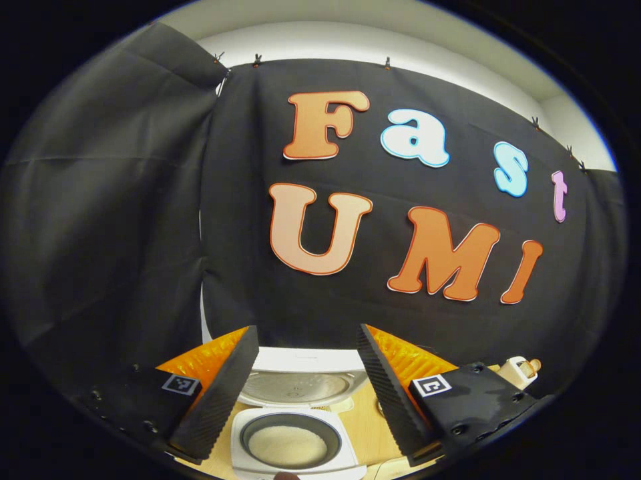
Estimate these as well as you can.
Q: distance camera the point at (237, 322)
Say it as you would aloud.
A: eighty-five centimetres
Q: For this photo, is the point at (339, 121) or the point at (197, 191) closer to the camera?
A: the point at (339, 121)
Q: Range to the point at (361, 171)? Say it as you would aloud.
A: sixty-one centimetres
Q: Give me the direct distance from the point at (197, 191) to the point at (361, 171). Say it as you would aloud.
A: fifty-nine centimetres
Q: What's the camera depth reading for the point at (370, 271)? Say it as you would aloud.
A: sixty-five centimetres
